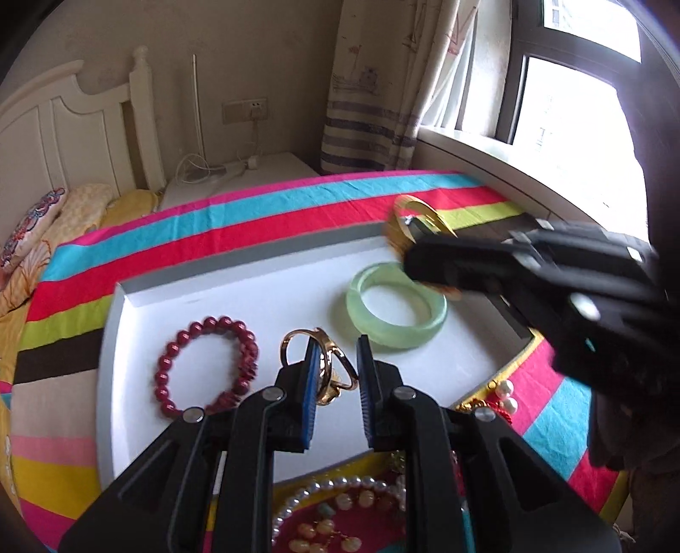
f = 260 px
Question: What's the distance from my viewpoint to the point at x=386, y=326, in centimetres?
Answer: 16 centimetres

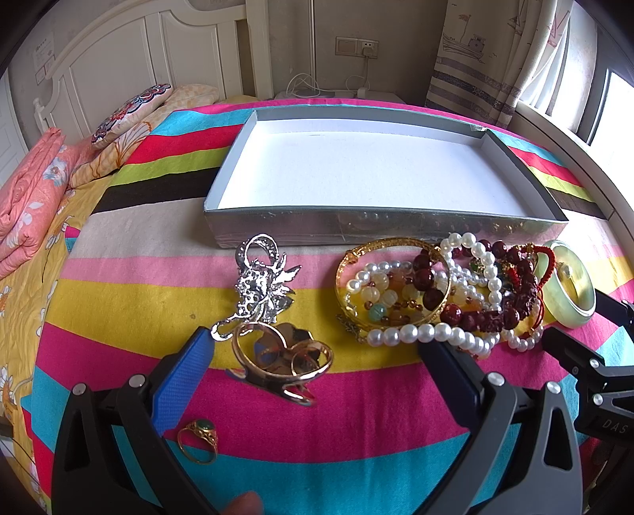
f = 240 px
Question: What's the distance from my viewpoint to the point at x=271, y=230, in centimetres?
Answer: 13 centimetres

